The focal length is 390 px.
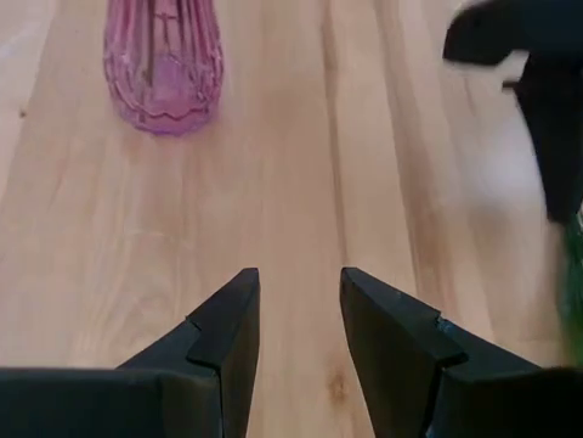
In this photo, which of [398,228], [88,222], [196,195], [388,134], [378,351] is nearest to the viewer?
[378,351]

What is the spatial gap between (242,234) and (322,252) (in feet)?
0.162

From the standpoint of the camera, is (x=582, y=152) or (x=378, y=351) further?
(x=582, y=152)

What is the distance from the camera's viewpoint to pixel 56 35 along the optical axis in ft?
0.816

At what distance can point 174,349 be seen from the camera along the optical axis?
0.062m

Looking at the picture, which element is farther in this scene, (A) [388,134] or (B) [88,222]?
(A) [388,134]

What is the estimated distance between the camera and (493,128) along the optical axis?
1.040 ft

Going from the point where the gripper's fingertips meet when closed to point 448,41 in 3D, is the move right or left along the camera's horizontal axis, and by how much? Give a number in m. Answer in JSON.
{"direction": "right", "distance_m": 0.068}

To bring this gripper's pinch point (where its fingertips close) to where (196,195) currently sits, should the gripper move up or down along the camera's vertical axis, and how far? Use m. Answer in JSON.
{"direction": "up", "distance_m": 0.034}

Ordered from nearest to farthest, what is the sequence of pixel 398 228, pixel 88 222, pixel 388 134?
1. pixel 88 222
2. pixel 398 228
3. pixel 388 134

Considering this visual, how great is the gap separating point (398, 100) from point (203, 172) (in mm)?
161

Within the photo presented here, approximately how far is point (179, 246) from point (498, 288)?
203mm

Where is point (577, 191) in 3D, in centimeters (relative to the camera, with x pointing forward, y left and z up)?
(21.0, -14.5, 1.4)

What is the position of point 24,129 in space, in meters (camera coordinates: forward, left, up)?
(0.219, 0.157, 0.052)

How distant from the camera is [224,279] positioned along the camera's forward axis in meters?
0.217

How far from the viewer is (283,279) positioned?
226mm

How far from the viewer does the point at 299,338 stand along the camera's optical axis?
0.706 ft

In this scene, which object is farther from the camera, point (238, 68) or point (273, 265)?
point (238, 68)

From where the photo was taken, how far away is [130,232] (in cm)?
21.3

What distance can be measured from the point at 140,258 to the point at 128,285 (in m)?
0.016

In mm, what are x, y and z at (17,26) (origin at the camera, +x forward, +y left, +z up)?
(244, 180, 126)

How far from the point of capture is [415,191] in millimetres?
274

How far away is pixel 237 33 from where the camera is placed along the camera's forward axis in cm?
28.8

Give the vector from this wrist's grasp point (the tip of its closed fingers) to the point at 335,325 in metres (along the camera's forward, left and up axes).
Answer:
(0.114, -0.022, -0.040)

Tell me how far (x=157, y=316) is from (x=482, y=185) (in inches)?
9.37

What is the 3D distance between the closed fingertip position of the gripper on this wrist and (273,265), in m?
0.119

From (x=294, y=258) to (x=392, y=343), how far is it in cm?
15.9
